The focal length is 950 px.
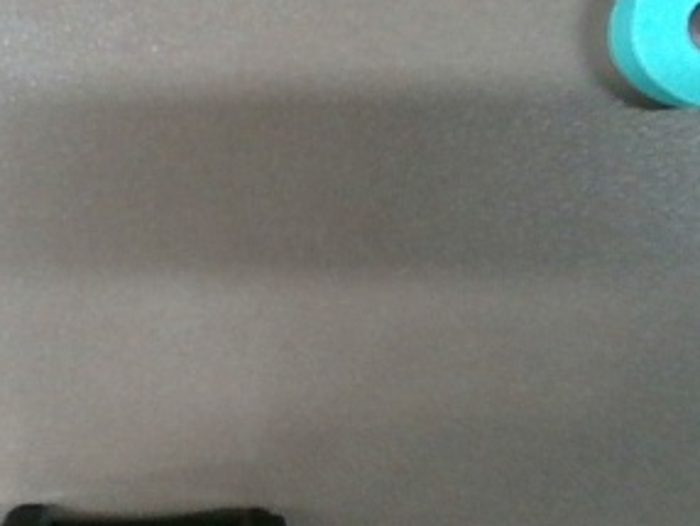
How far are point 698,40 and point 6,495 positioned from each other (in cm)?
13.4

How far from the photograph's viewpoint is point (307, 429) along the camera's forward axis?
0.157 meters

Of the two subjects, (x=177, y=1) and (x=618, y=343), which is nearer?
(x=177, y=1)

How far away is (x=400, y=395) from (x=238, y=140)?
4.9 cm

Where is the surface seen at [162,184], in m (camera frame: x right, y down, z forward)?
(-0.030, -0.012, 0.148)

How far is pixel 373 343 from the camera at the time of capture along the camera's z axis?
0.516ft

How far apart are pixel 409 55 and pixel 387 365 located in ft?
0.164

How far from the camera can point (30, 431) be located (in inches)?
5.88

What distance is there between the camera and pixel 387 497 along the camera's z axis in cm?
16.1

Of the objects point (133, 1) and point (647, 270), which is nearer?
point (133, 1)

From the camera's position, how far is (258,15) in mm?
147

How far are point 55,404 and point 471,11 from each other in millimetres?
91

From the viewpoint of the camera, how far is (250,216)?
0.151 metres

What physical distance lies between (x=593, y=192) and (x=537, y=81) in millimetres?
20

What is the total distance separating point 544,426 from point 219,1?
0.087m

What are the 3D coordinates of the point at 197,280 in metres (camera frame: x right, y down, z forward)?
(-0.025, 0.003, 0.151)

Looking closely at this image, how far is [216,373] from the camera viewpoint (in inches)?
6.04

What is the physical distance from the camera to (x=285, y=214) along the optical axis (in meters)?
0.152

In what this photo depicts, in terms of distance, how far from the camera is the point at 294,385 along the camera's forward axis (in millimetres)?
156

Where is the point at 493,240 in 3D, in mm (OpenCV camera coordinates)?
(22, -4, 158)
